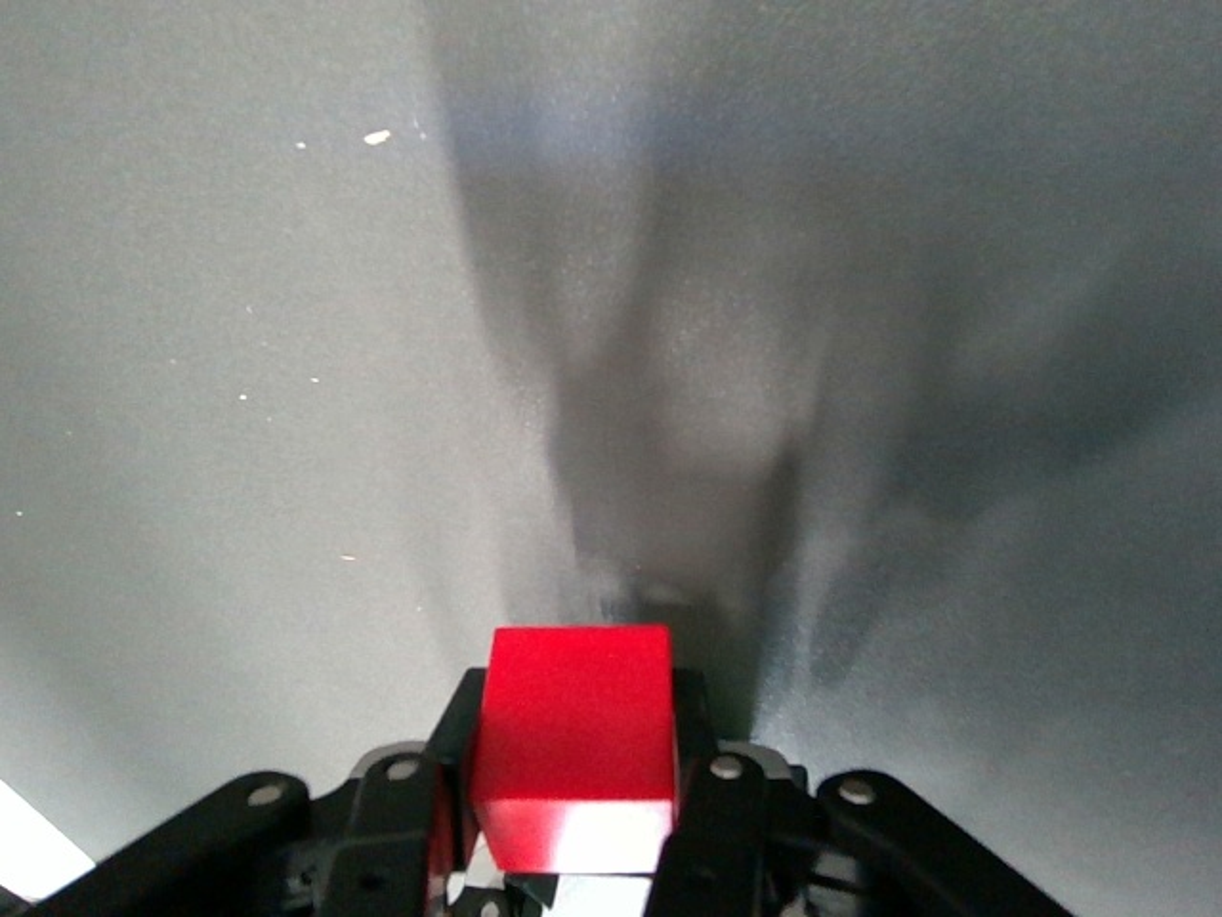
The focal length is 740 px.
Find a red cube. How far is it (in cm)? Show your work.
Location: (573, 736)
Edges: (573, 627), (573, 874)
Size in pixels = 874 - 627 = 247 px
True size ≈ 4.4 cm
Depth = focal length × true size / size in pixels = 740 × 4.4 / 247 = 13.2 cm
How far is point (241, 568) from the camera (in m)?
0.214
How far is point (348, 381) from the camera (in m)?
0.161
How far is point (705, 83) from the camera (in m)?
0.110
